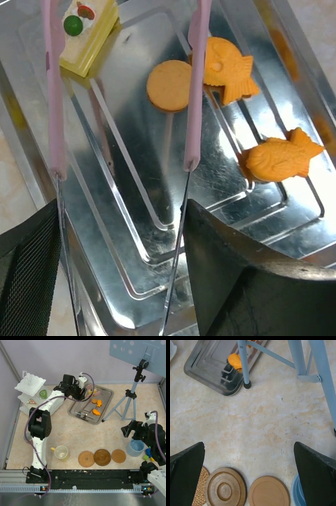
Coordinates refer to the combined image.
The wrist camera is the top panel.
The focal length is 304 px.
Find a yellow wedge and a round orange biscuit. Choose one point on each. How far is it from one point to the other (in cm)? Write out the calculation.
Yellow wedge: pixel (86, 35), depth: about 23.0 cm
Round orange biscuit: pixel (169, 85), depth: about 25.1 cm
Difference in the image plane: about 7.4 cm
Depth difference = 25.1 - 23.0 = 2.1 cm
Total distance = sqrt(difference in the image plane^2 + depth difference^2) = sqrt(7.4^2 + 2.1^2) = 7.7 cm
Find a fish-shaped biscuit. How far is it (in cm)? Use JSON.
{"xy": [231, 66], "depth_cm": 24.3}
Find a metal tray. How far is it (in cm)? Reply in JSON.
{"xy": [137, 175], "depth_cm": 25.9}
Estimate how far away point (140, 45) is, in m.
0.262
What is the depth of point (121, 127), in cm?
26.1
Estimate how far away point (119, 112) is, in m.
0.262
